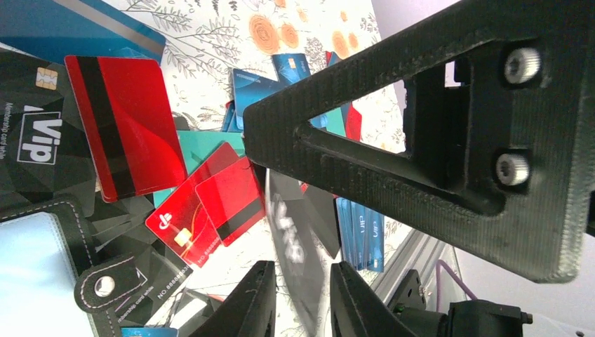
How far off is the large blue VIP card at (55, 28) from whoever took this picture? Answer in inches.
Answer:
Approximately 6.8 in.
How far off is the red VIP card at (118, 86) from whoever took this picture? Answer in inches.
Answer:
Approximately 7.5 in.
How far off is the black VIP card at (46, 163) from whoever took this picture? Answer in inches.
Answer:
Approximately 6.3 in.
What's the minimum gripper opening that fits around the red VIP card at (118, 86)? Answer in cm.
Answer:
Roughly 5.3 cm.
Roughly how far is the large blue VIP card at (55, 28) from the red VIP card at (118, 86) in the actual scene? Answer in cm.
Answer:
roughly 4.2 cm
